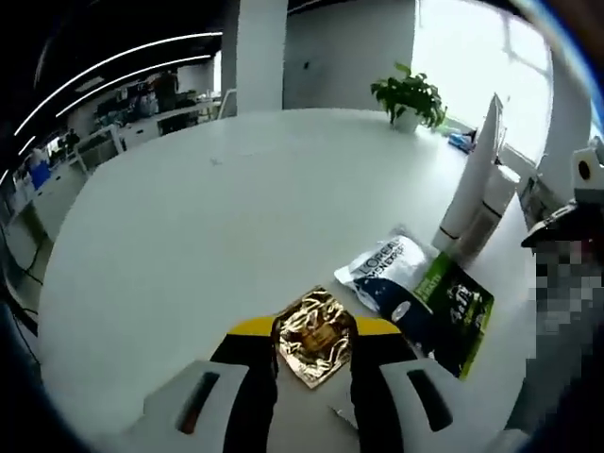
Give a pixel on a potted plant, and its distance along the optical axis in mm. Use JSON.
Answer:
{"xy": [408, 94], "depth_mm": 675}

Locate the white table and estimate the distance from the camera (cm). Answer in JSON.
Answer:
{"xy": [189, 208], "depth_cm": 24.5}

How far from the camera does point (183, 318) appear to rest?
13.0 centimetres

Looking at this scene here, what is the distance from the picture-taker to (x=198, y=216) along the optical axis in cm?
23.1

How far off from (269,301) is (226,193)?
0.18 meters

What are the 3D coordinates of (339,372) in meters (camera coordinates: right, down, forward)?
(0.023, 0.101, 0.109)

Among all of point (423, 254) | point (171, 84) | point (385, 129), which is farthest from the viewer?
point (171, 84)

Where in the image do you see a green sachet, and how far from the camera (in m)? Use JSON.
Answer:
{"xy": [453, 307], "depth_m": 0.139}

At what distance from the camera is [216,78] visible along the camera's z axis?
3706 mm

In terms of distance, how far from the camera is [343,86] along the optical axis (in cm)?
233.6

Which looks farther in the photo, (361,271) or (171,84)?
(171,84)

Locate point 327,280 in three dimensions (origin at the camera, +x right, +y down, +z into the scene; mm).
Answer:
(19, 48, 170)

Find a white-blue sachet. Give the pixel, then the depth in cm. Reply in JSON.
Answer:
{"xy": [392, 274], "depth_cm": 17.2}

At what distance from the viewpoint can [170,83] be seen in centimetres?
211.9

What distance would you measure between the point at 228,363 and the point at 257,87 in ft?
9.69

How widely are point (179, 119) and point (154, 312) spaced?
3.35 m

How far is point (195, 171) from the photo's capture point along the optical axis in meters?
0.34

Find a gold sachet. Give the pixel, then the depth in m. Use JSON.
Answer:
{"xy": [314, 335], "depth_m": 0.131}

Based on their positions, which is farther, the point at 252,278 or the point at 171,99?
the point at 171,99

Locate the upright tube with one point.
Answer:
(477,170)

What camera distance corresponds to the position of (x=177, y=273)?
0.537 ft

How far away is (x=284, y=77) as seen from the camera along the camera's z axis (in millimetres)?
2747

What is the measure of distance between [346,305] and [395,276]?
57 millimetres
